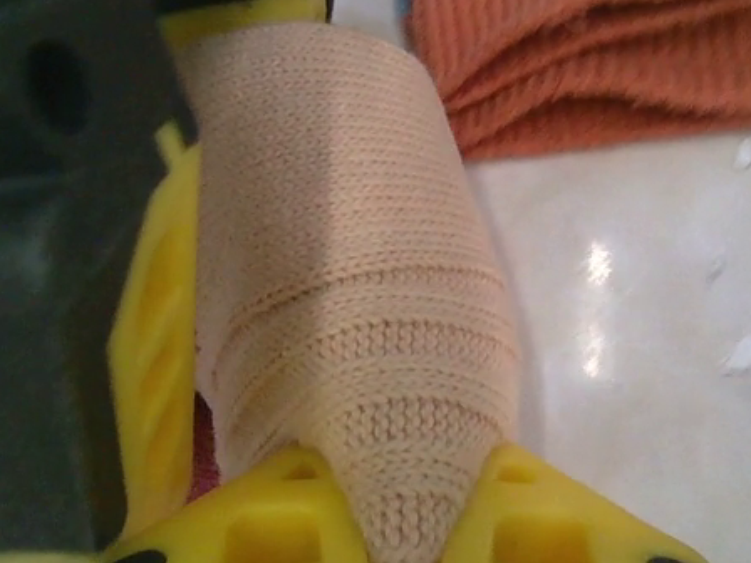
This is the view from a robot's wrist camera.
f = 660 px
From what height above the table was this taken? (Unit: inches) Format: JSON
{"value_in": 5.1}
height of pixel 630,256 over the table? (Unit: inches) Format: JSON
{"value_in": 0.0}
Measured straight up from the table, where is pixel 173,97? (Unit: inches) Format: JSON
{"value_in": 3.4}
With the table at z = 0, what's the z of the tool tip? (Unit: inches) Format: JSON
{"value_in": 1.3}
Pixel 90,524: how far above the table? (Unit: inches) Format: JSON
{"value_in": 3.1}
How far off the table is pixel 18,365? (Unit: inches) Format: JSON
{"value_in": 3.6}
